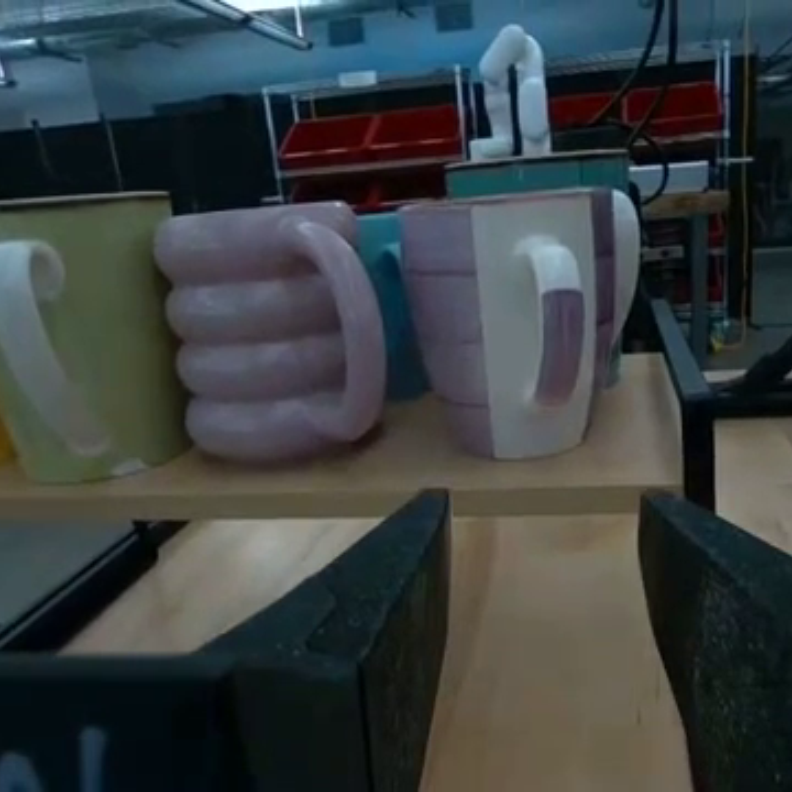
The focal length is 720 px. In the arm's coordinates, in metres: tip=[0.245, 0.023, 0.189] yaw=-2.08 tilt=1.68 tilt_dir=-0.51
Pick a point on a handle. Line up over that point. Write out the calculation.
Handle: pixel (20, 265)
Where the gripper would land: below the image
Offset right in the image ≈ -0.178 m
Offset up in the image ≈ 0.155 m
Image right, in the arm's axes = (cos(yaw), sin(yaw)) = (cos(-2.08), sin(-2.08)) = (-0.487, -0.873)
Image up, in the arm's axes = (-sin(yaw), cos(yaw)) = (0.873, -0.487)
Move = offset right × image right + offset up × image up = -0.178 × (-0.487, -0.873) + 0.155 × (0.873, -0.487) = (0.222, 0.080) m
New position = tip + move = (0.245, 0.023) + (0.222, 0.080) = (0.467, 0.103) m
Length of the move = √(0.222² + 0.080²) = 0.236 m
Lined up already (within 0.02 m)? 0.236 ≥ 0.02, so no
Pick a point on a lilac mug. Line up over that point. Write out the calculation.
Lilac mug: pixel (271, 304)
Where the gripper would land: below the image
Offset right in the image ≈ -0.097 m
Offset up in the image ≈ 0.177 m
Image right, in the arm's axes = (cos(yaw), sin(yaw)) = (cos(-2.08), sin(-2.08)) = (-0.487, -0.873)
Image up, in the arm's axes = (-sin(yaw), cos(yaw)) = (0.873, -0.487)
Move = offset right × image right + offset up × image up = -0.097 × (-0.487, -0.873) + 0.177 × (0.873, -0.487) = (0.202, -0.002) m
New position = tip + move = (0.245, 0.023) + (0.202, -0.002) = (0.447, 0.021) m
Length of the move = √(0.202² + (-0.002)²) = 0.202 m
Lined up already (within 0.02 m)? 0.202 ≥ 0.02, so no
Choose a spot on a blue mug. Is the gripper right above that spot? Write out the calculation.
Blue mug: pixel (379, 227)
Where the gripper would land: below the image
Offset right in the image ≈ -0.066 m
Offset up in the image ≈ 0.266 m
Image right, in the arm's axes = (cos(yaw), sin(yaw)) = (cos(-2.08), sin(-2.08)) = (-0.487, -0.873)
Image up, in the arm's axes = (-sin(yaw), cos(yaw)) = (0.873, -0.487)
Move = offset right × image right + offset up × image up = -0.066 × (-0.487, -0.873) + 0.266 × (0.873, -0.487) = (0.264, -0.072) m
New position = tip + move = (0.245, 0.023) + (0.264, -0.072) = (0.509, -0.049) m
Length of the move = √(0.264² + (-0.072)²) = 0.274 m
Lined up (within 0.02 m)? 0.274 ≥ 0.02, so no
